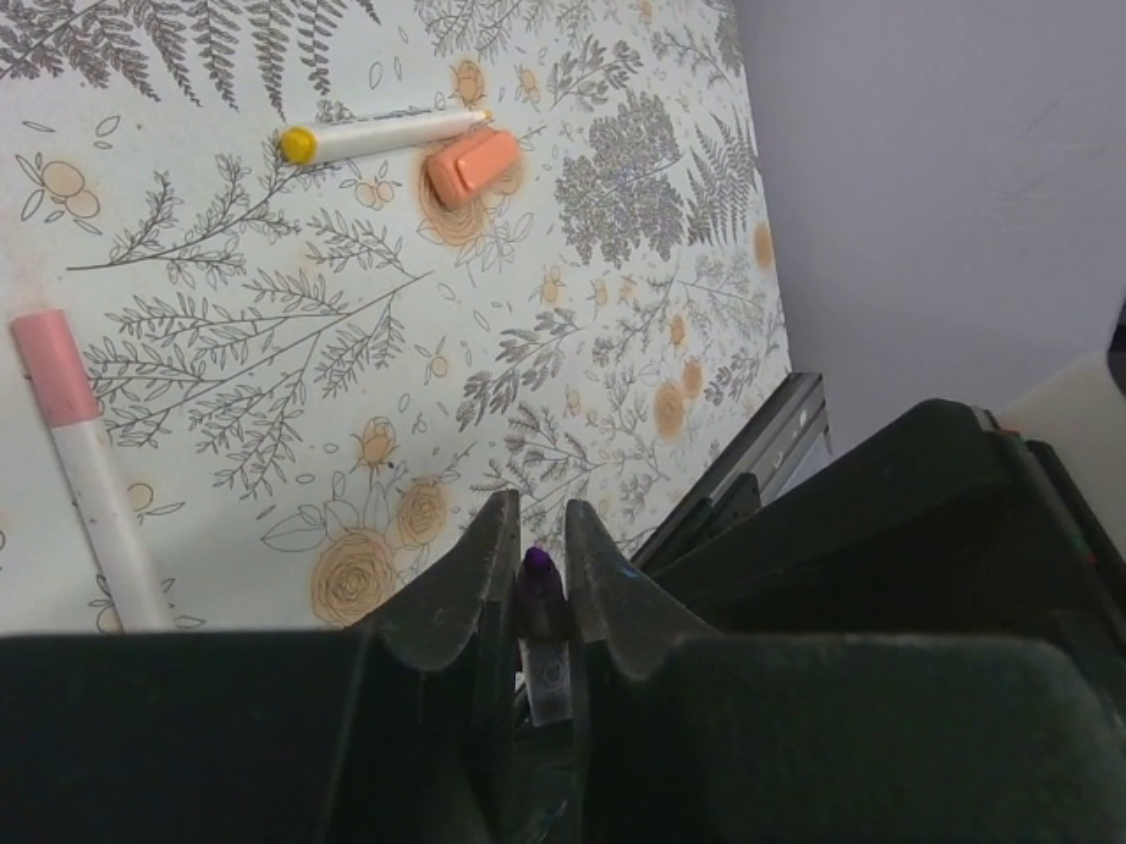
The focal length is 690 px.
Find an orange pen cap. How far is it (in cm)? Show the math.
Location: (472, 167)
Opposite edges: (459, 140), (488, 188)
Apparent span = √((488 - 459)² + (188 - 140)²) = 56 px
True span ≈ 2.3 cm
Distance = focal length · true span / apparent span = 690 · 2.3 / 56 = 28.3 cm
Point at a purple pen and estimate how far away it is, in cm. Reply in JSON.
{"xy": [537, 577], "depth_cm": 12.6}
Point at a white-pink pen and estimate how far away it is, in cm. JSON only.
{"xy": [85, 461], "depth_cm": 19.3}
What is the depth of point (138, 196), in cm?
20.8
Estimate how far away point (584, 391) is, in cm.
39.1
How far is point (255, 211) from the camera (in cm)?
23.8
